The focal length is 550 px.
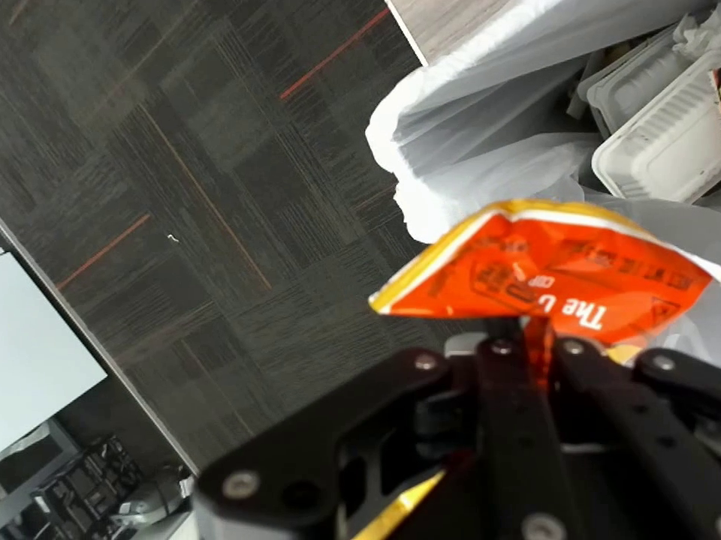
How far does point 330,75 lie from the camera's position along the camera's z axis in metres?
1.277

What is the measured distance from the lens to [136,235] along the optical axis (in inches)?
70.12

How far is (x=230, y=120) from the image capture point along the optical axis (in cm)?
144.9

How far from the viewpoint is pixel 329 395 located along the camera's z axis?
10.8cm

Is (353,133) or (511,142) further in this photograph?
(353,133)

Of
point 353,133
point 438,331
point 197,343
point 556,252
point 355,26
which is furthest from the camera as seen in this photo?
point 197,343

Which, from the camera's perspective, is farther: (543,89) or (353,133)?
(353,133)

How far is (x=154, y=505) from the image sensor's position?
2195 millimetres

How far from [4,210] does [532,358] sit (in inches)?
89.34

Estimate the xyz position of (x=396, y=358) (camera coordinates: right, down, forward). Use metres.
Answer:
(0.008, 0.020, 0.122)

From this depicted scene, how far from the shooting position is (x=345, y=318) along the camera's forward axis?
1.564m

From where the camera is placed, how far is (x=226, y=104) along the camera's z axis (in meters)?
1.434

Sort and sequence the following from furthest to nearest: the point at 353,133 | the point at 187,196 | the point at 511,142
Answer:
the point at 187,196, the point at 353,133, the point at 511,142

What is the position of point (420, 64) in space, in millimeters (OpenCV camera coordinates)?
(129, -443, 1178)

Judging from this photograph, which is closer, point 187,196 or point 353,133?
point 353,133

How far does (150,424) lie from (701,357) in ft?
6.905

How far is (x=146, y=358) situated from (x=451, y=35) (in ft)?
5.000

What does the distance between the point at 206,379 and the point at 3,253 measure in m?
0.857

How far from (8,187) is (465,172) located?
6.227ft

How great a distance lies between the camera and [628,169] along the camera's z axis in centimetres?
72.1

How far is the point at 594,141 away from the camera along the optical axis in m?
0.807

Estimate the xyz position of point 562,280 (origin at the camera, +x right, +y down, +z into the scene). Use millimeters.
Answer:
(49, 3, 131)

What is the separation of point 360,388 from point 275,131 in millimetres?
1362
